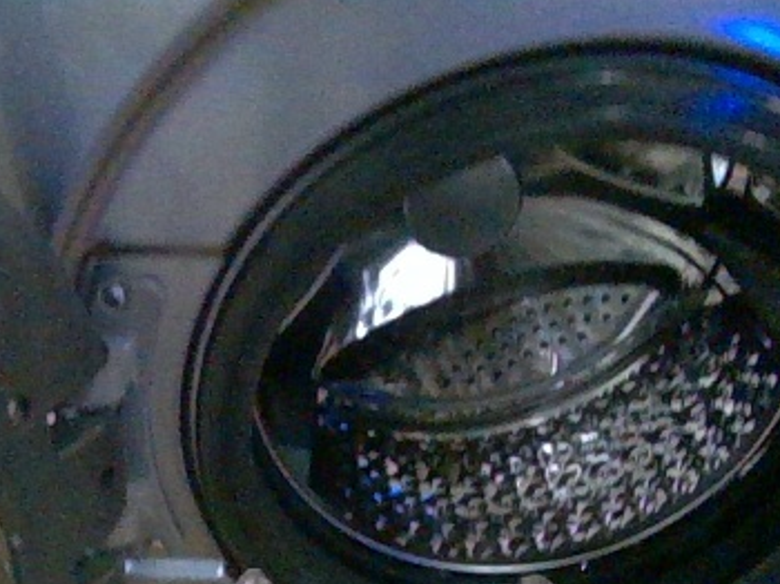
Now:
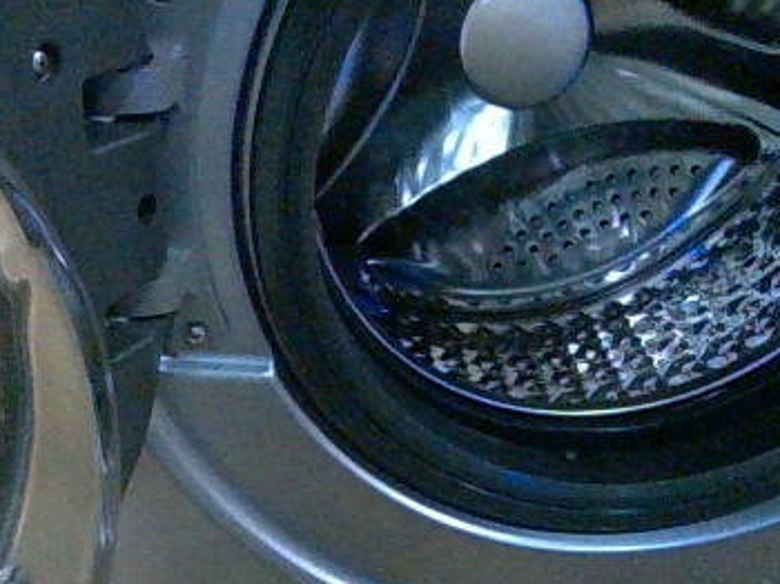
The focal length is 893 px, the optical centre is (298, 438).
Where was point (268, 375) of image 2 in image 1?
[219, 575]
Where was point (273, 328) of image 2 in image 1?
[222, 536]
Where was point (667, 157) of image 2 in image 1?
[598, 289]
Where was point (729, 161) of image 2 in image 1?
[655, 293]
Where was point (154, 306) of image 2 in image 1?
[116, 543]
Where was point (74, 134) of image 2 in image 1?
[44, 452]
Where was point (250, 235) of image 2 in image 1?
[199, 471]
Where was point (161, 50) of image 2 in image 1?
[116, 346]
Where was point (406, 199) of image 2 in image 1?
[361, 329]
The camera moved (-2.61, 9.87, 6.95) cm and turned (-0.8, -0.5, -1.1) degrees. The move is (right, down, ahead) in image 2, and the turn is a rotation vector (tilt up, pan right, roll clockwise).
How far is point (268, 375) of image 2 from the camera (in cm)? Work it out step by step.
Match in image 1: (219, 575)
Lens distortion: small
With the camera's turn undone = (219, 575) rotated by (0.8, 0.5, 1.1) degrees = (225, 561)
Disparity in y = 561 - 375 = 186 px
Pixels from centre = 561 - 438 = 123 px
Depth = (focal length · move down - pixels from centre · move ahead) / disparity = (893 · 9.87 - 123 · 6.95) / 186 = (8813.91 - 854.85) / 186 = 7959.06 / 186 = 42.8 cm
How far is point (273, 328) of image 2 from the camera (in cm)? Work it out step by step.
Match in image 1: (222, 536)
Lens distortion: small
With the camera's turn undone = (222, 536) rotated by (0.8, 0.5, 1.1) degrees = (228, 522)
Disparity in y = 522 - 328 = 194 px
Pixels from centre = 522 - 438 = 84 px
Depth = (focal length · move down - pixels from centre · move ahead) / disparity = (893 · 9.87 - 84 · 6.95) / 194 = (8813.91 - 583.8) / 194 = 8230.11 / 194 = 42.4 cm
